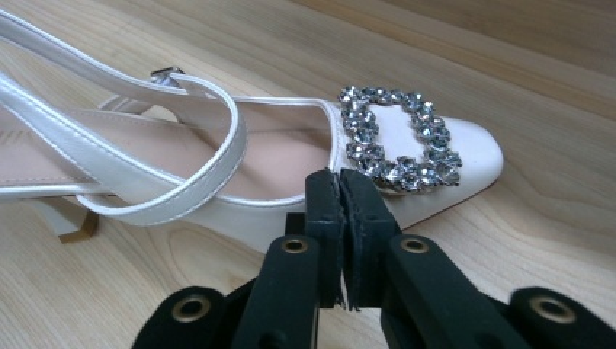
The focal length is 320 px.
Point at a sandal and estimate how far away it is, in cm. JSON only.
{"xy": [118, 157], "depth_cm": 8.0}
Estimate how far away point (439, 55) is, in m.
0.203
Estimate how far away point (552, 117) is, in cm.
17.5
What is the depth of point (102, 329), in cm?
14.5
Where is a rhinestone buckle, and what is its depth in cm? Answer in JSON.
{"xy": [403, 176], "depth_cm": 10.1}
